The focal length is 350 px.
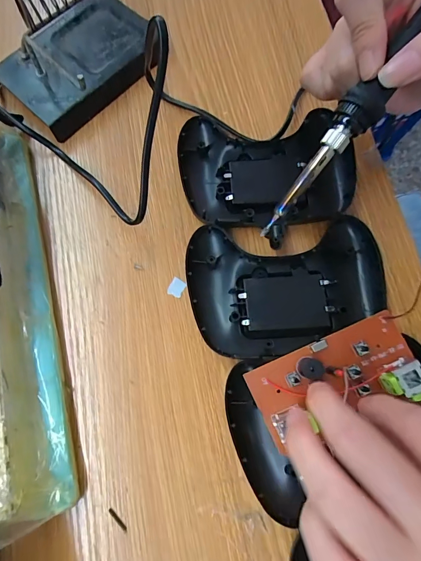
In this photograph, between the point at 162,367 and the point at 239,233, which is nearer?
the point at 162,367

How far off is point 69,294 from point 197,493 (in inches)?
6.01

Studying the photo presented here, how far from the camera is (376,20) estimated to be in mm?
175

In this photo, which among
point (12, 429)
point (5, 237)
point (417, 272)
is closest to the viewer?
point (12, 429)

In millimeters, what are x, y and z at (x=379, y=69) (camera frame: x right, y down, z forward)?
(81, -104, 183)

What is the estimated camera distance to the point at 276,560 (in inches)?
8.36

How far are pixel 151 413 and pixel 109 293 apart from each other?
8.6 cm

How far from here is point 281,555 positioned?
8.40 inches

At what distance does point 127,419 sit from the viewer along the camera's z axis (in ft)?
0.740

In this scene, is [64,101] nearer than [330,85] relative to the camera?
No

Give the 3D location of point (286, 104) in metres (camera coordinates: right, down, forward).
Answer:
(0.059, -0.144, 0.294)

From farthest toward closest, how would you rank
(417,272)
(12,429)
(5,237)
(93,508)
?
(417,272)
(5,237)
(93,508)
(12,429)

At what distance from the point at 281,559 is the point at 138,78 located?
355mm

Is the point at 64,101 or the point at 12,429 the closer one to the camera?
the point at 12,429

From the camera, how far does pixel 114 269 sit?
25.1cm

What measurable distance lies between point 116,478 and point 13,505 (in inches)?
2.41

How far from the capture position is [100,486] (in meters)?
0.215

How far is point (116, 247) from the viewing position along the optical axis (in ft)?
0.835

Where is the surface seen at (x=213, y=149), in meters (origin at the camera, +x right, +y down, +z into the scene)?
(0.001, -0.103, 0.276)

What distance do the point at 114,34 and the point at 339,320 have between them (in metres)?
0.291

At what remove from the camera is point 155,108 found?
0.649 ft

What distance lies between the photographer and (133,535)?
209mm

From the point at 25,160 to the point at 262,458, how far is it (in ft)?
0.886
